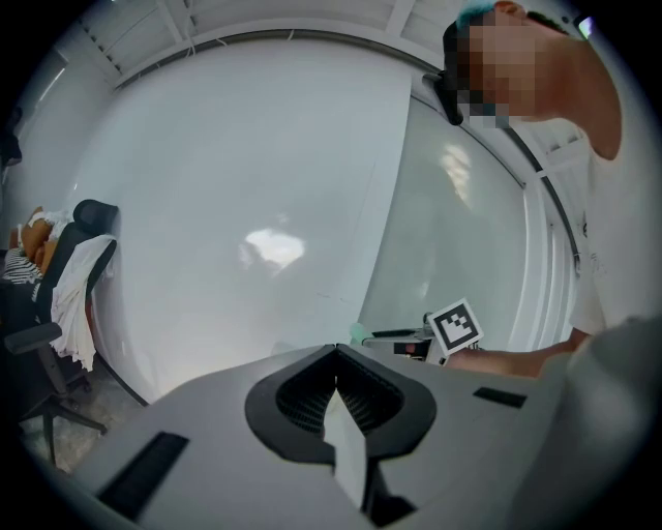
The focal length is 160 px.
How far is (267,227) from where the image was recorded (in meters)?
0.457

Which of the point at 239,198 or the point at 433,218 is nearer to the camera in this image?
the point at 239,198

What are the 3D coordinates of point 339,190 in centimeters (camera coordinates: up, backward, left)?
(24.9, -48.5, -2.4)

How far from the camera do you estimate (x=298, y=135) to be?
0.473 metres

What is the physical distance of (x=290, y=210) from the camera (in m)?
0.466

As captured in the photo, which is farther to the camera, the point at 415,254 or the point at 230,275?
the point at 415,254

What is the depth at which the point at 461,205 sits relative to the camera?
0.742 meters

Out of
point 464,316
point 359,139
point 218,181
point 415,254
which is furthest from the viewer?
point 415,254

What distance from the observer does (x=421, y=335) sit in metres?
0.227

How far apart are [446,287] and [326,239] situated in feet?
2.294

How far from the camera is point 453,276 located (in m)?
0.728

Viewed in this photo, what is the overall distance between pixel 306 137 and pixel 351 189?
0.273 meters

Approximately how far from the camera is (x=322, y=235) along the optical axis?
0.476 metres

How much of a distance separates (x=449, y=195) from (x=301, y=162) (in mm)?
824

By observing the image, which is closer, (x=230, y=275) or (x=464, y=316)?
(x=464, y=316)

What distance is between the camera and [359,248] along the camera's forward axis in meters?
0.488

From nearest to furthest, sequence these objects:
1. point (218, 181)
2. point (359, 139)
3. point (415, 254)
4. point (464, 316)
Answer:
point (464, 316), point (218, 181), point (359, 139), point (415, 254)

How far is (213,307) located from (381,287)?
0.661 metres

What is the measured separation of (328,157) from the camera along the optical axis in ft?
1.585

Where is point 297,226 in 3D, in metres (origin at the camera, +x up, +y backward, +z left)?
(0.124, -0.468, 0.109)

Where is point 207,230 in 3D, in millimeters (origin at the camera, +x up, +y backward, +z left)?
(120, -433, 418)

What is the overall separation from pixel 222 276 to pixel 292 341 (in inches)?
11.84

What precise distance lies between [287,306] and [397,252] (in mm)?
537
